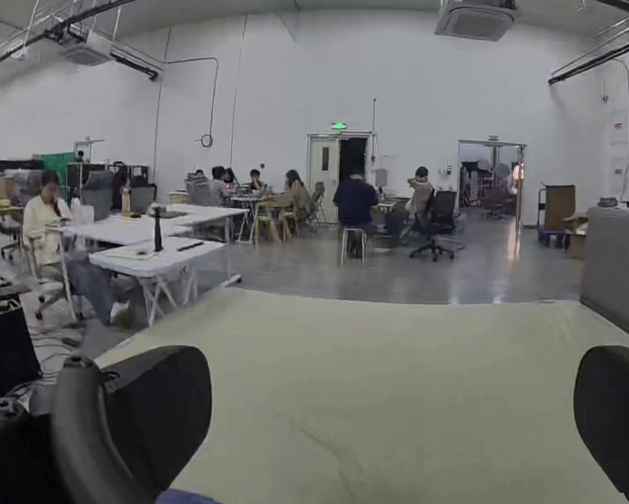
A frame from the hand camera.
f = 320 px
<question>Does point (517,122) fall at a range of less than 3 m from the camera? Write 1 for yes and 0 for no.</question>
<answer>0</answer>
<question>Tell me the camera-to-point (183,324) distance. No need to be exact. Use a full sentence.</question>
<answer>The camera is separated from point (183,324) by 1.3 m.</answer>
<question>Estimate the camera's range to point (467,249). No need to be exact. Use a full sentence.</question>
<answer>Point (467,249) has a depth from the camera of 4.9 m.</answer>
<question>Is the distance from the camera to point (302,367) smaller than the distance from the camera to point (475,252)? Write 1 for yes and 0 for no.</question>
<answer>1</answer>
